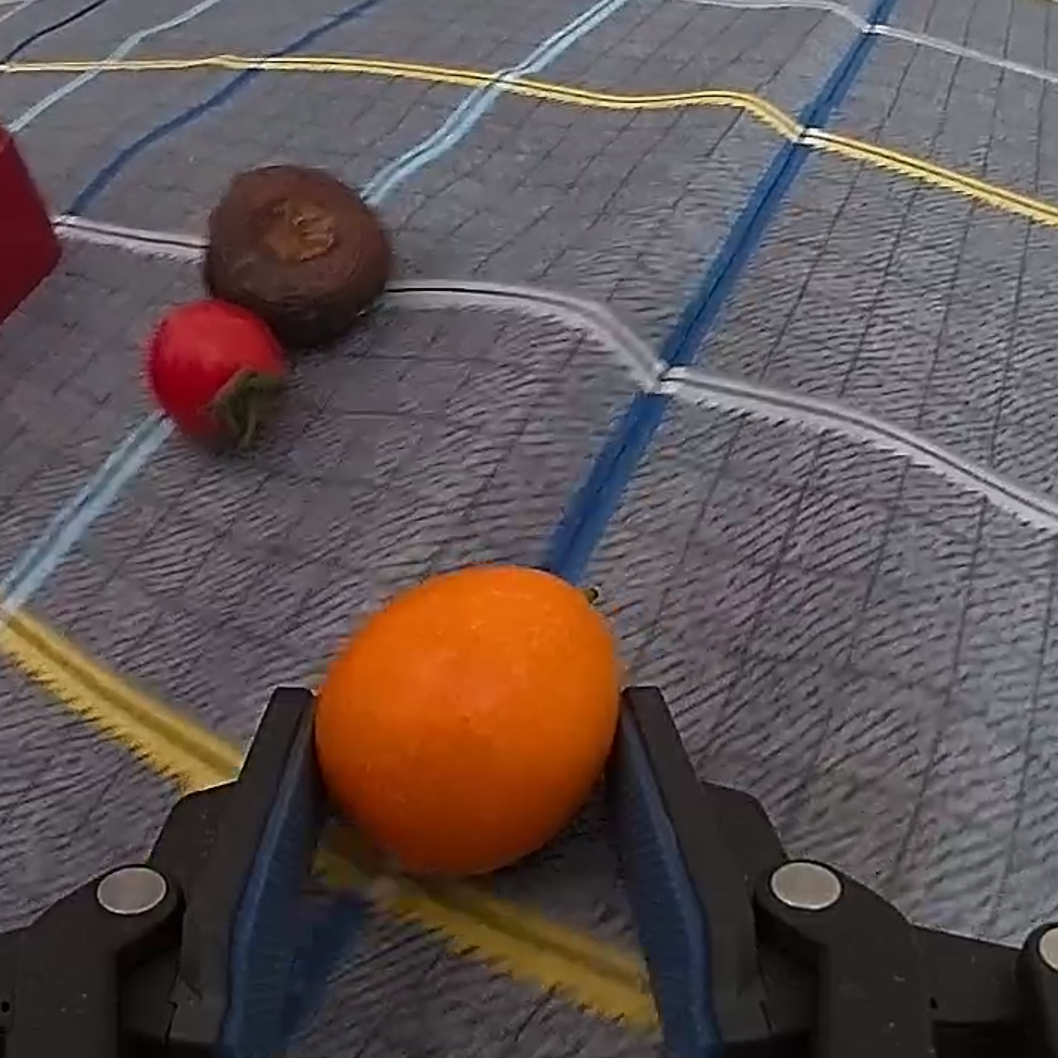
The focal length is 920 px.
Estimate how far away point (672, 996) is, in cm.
7.4
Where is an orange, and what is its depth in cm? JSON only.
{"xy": [467, 717], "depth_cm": 10.0}
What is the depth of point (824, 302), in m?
0.190
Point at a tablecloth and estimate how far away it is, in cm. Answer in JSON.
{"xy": [994, 393], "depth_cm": 16.8}
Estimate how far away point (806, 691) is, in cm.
13.2
